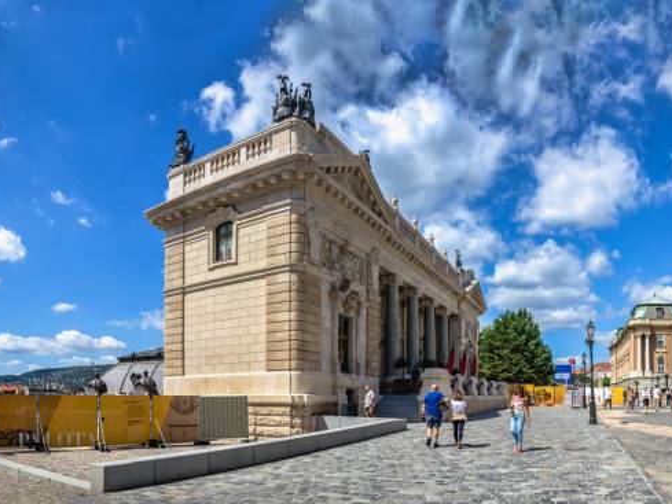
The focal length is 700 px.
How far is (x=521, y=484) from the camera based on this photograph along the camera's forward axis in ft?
42.7

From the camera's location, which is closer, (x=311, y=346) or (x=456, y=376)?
(x=311, y=346)

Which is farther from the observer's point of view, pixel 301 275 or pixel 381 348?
pixel 381 348

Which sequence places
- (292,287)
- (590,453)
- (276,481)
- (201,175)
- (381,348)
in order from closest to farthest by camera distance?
(276,481)
(590,453)
(292,287)
(201,175)
(381,348)

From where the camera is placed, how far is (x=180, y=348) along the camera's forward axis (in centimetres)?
3010

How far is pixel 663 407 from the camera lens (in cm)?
5625

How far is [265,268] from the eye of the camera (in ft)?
87.4

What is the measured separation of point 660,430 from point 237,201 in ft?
62.7

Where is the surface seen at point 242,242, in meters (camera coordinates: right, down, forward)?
(-3.74, -0.39, 28.00)

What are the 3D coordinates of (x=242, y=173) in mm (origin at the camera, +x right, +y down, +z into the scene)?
(-3665, -3072, 27409)

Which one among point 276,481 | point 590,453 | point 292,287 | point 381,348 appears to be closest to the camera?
point 276,481

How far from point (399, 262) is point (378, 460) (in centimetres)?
2203

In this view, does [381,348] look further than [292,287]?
Yes

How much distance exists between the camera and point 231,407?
23283 millimetres

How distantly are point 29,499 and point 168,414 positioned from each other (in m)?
10.4

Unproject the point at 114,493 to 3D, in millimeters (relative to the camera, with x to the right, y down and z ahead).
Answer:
(-3776, 4127, 11941)

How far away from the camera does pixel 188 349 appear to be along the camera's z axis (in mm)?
29812

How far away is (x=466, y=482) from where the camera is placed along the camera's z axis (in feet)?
43.2

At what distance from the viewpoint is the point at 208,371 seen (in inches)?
1127

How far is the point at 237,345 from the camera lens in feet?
90.1

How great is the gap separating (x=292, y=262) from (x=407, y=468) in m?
12.0

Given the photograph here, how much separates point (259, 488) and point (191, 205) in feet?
62.4

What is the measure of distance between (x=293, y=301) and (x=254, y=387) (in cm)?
368
